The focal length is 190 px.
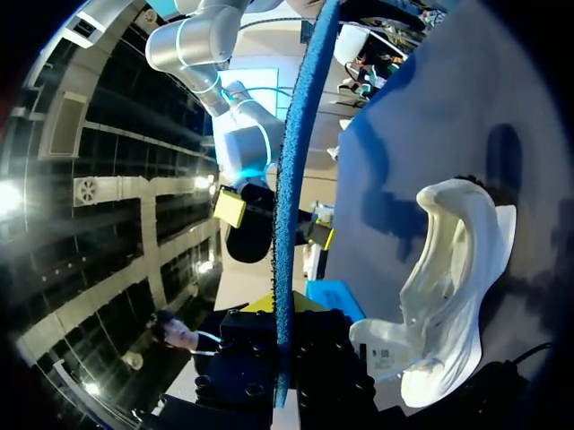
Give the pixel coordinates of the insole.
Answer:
(291,161)

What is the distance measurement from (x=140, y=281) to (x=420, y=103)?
5175 mm

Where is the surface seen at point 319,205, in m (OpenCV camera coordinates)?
(0.323, -0.130, 1.775)

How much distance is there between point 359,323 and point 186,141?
6.066m

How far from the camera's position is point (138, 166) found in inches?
130.83

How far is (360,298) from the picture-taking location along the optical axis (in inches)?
19.20

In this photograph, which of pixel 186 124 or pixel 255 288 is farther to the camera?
pixel 186 124

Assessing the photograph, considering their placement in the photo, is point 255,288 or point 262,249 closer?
point 262,249

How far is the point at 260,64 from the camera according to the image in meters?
1.713

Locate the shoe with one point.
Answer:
[448,287]

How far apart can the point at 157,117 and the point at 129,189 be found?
1.907 m

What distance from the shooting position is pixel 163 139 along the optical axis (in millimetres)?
3918

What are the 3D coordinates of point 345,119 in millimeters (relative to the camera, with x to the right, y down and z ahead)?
(678, -1125, 1853)

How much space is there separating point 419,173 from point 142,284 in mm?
5155

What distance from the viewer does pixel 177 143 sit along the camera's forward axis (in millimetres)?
4440

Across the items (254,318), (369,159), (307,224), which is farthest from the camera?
(369,159)

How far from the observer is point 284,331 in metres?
0.061

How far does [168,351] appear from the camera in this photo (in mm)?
3056

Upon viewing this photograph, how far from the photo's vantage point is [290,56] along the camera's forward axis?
5.476 ft
